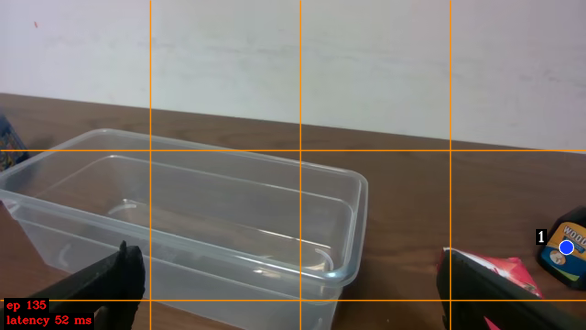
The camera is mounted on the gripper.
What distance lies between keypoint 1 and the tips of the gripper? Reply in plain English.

roughly 33.7 centimeters

